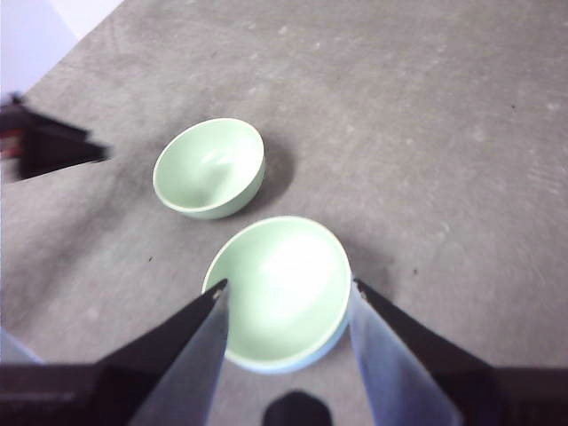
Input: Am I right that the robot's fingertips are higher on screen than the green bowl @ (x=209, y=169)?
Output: no
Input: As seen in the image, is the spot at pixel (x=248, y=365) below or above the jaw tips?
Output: below
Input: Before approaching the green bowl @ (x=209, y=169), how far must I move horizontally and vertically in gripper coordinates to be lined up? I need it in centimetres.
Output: left by 10.4 centimetres / down by 6.3 centimetres
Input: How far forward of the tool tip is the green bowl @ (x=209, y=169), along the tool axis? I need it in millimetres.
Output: 386 millimetres
